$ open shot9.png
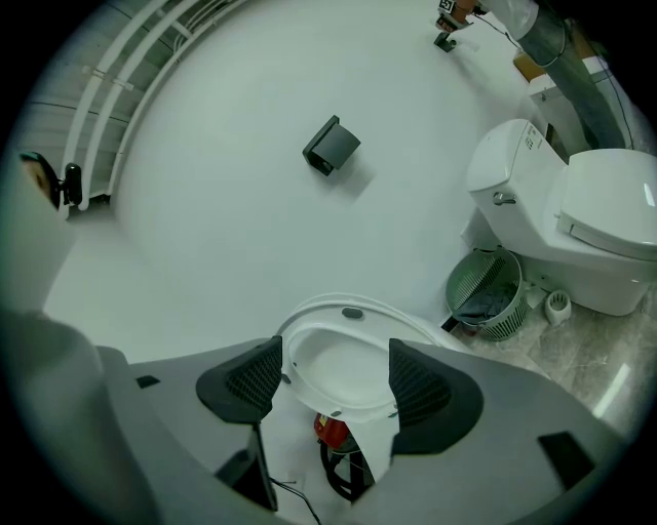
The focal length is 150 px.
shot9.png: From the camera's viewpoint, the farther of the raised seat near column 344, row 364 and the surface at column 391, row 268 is the surface at column 391, row 268.
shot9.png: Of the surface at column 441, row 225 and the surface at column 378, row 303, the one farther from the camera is the surface at column 441, row 225.
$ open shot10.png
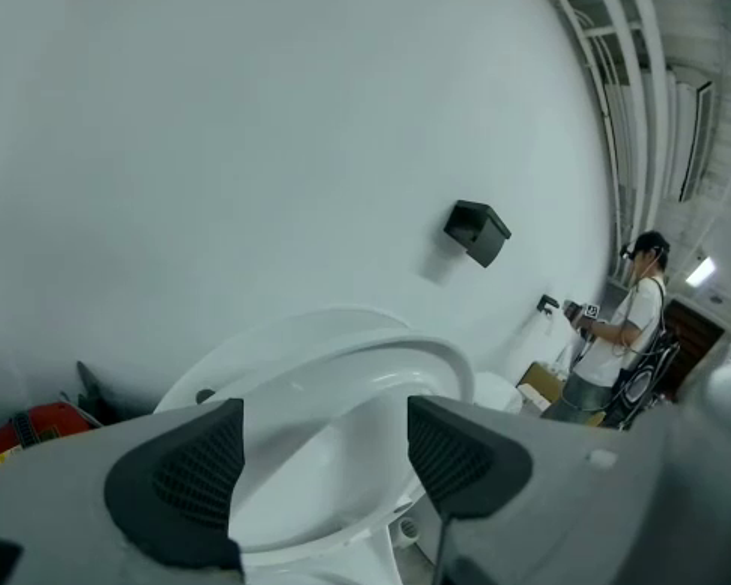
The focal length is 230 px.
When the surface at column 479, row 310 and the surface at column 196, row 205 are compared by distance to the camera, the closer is the surface at column 196, row 205.
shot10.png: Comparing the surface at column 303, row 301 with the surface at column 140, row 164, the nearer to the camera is the surface at column 140, row 164.
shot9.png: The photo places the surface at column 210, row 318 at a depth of 29.5 inches.
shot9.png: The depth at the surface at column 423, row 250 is 24.4 inches.
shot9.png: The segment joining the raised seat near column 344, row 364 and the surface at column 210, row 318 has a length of 32.8 inches.
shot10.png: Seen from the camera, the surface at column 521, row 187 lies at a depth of 30.0 inches.
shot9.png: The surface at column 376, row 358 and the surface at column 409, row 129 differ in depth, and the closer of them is the surface at column 376, row 358.
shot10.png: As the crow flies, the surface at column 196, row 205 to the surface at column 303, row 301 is 11.8 inches.
